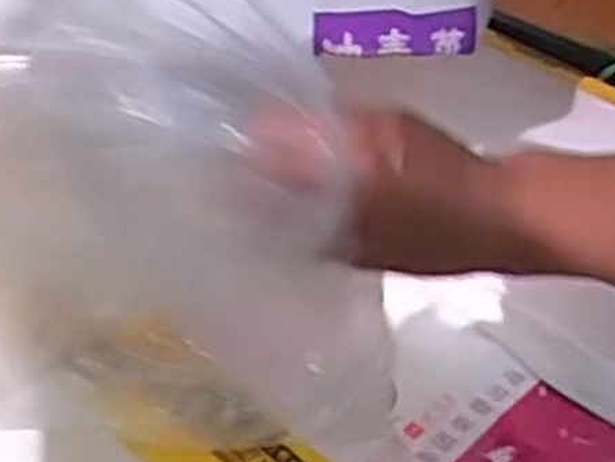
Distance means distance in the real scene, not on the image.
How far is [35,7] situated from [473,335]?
46.3 cm

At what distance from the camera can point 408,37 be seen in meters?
0.65

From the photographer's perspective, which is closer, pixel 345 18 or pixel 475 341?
pixel 345 18

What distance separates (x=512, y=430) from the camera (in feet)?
2.70

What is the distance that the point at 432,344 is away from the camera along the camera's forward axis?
864 mm

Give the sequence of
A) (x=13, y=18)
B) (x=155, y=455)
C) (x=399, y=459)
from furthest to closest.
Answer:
(x=399, y=459)
(x=13, y=18)
(x=155, y=455)

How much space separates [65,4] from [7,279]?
26.0 centimetres

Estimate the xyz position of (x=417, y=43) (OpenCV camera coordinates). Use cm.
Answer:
(6.9, -12.0, 64.8)

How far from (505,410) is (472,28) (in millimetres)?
340

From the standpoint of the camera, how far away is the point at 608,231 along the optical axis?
45.7cm

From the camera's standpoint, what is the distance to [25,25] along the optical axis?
625mm

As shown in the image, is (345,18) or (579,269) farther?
(345,18)

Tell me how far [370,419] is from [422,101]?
0.28 metres

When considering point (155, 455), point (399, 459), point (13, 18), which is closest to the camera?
point (155, 455)

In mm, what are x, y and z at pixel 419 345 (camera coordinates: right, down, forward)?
(94, 98, 863)

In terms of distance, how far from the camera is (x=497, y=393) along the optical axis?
33.87 inches

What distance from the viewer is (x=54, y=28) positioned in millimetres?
627

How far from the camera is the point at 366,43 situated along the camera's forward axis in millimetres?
645

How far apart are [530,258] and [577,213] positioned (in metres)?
0.03

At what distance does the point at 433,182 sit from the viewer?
1.453 feet

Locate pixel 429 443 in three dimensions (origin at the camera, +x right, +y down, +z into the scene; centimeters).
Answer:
(9.6, 17.0, 81.0)

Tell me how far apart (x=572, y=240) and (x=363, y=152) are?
0.339ft

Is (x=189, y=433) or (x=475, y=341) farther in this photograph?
(x=475, y=341)
